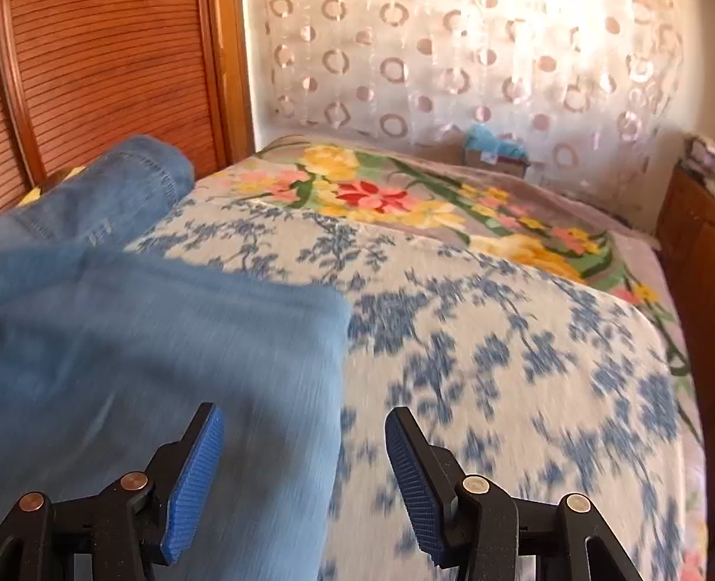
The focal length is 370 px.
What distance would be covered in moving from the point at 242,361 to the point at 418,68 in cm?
189.7

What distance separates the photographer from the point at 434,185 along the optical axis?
1.097 meters

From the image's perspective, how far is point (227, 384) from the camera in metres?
0.149

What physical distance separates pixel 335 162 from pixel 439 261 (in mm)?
953

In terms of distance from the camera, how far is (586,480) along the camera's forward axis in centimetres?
15.8

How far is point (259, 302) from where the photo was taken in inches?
7.65

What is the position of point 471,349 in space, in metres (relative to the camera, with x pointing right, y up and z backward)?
(0.076, -0.038, -0.232)

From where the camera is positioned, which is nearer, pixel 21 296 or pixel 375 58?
pixel 21 296

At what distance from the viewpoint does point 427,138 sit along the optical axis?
181.9cm

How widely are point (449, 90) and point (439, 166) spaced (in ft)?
2.444

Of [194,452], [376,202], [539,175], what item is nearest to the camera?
[194,452]

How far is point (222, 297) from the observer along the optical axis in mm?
191

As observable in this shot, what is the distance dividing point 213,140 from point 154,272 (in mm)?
1160

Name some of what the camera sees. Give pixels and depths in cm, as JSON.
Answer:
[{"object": "blue-flowered cover", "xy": [522, 369], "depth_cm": 22.0}]

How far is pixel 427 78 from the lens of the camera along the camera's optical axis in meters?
1.627

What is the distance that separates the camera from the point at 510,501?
0.069 metres

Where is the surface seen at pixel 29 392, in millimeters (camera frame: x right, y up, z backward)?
(-173, -52, -131)

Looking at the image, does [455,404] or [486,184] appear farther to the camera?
[486,184]
